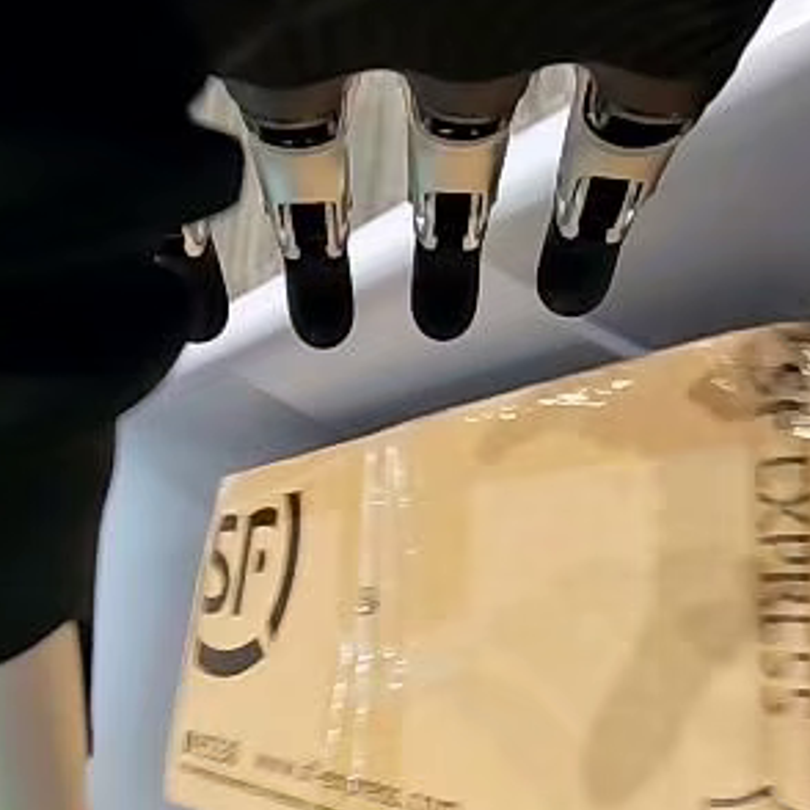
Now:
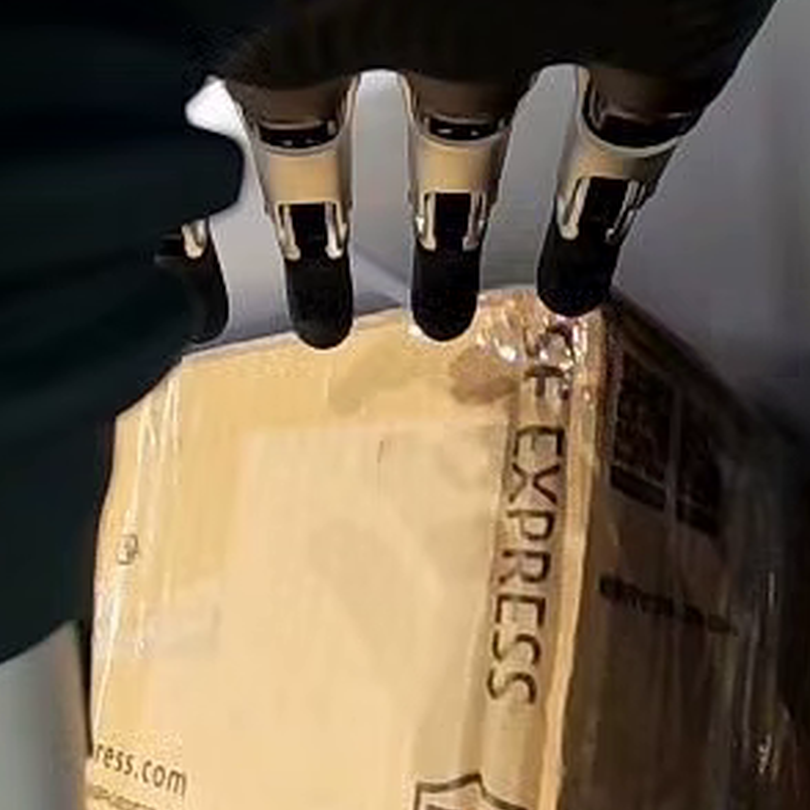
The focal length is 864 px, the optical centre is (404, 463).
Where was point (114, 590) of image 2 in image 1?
[357, 639]
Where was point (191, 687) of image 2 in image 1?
[449, 723]
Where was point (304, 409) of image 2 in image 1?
[529, 457]
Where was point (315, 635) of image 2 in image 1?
[573, 667]
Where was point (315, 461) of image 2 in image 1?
[550, 505]
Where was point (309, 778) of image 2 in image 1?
[586, 802]
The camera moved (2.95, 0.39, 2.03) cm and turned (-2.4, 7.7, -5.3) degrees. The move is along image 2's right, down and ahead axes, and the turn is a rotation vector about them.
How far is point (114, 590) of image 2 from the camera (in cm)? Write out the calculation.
Match in image 1: (357, 639)
Lens distortion: small
Without the rotation = (357, 639) rotated by (2.4, -7.7, 5.3) degrees = (225, 594)
Parallax in x = 225 - 114 = 111 px
Pixels from centre = 225 - 404 = -179 px
Depth = (focal length · move right - pixels from centre · move ahead) / parallax = (864 · 2.95 - (-179) · 2.03) / 111 = (2548.8 - (-363.37)) / 111 = 2912.17 / 111 = 26.2 cm
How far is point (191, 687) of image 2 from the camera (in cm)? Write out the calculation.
Match in image 1: (449, 723)
Lens distortion: small
Without the rotation = (449, 723) rotated by (2.4, -7.7, 5.3) degrees = (311, 683)
Parallax in x = 311 - 191 = 120 px
Pixels from centre = 311 - 404 = -93 px
Depth = (focal length · move right - pixels from centre · move ahead) / parallax = (864 · 2.95 - (-93) · 2.03) / 120 = (2548.8 - (-188.79)) / 120 = 2737.59 / 120 = 22.8 cm
